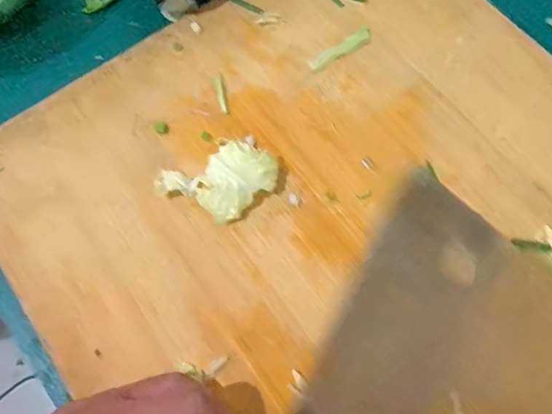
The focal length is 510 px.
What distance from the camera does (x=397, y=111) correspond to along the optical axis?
367 mm

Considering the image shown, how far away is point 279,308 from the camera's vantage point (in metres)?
0.334

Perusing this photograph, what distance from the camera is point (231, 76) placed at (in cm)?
37.9

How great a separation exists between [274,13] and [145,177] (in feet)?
0.541

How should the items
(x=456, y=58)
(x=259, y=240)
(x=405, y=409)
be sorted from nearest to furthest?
(x=405, y=409) < (x=259, y=240) < (x=456, y=58)

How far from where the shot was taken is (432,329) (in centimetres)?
32.3

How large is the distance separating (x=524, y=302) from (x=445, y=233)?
0.202ft

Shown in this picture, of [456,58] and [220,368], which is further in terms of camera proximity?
[456,58]

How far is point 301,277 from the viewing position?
0.337 m

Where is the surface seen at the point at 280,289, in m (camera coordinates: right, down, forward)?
(0.003, 0.052, 0.336)

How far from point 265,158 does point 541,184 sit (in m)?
0.194

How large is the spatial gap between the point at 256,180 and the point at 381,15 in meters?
0.176

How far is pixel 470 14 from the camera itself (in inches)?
15.21

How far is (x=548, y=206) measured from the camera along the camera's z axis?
0.345 metres

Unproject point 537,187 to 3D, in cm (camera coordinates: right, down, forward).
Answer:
(18.2, -1.4, 35.0)

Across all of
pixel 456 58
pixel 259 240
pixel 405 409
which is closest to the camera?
pixel 405 409

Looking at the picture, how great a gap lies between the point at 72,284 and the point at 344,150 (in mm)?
204

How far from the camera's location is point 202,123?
36.9 centimetres

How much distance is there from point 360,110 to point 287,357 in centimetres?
17.8

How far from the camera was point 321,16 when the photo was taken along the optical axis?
1.285 ft

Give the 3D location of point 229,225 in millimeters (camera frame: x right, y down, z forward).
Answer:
(-31, 11, 341)

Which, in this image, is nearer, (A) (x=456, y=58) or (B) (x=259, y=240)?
(B) (x=259, y=240)
